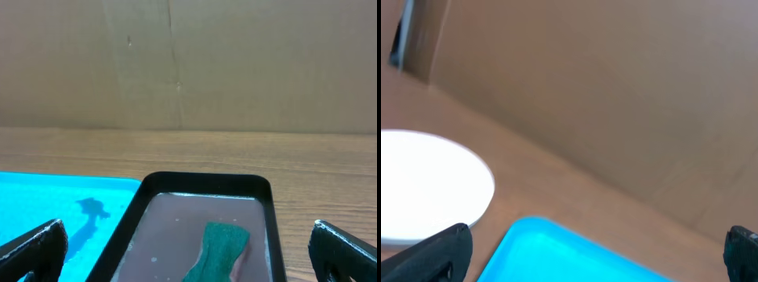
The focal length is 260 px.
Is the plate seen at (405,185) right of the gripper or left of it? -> Left
